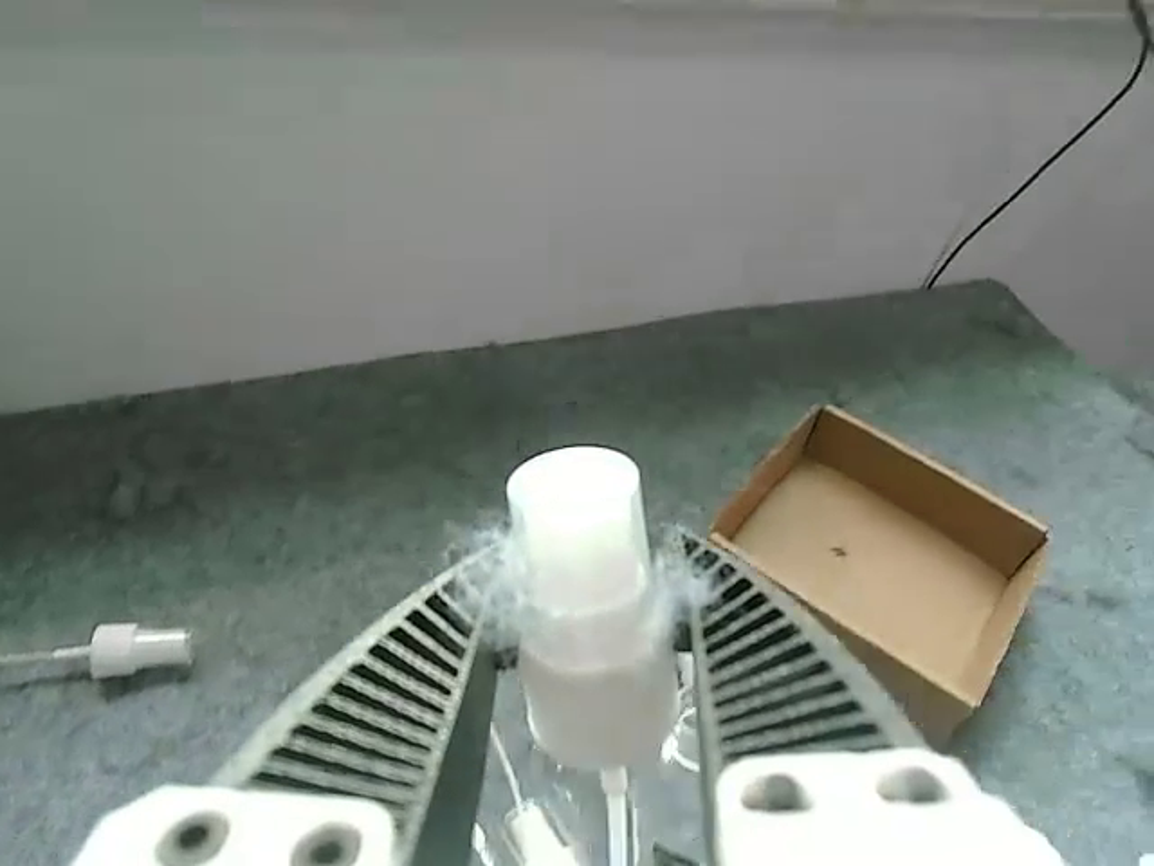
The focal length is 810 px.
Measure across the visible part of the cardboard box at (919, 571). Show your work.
True span ≈ 16.6 cm
Endpoints: (782, 444), (1005, 651)
Apparent span = sqrt((1005 - 782)^2 + (651 - 444)^2) = 304 px
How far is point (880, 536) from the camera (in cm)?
50.9
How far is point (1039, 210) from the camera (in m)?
0.717
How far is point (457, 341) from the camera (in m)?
0.583
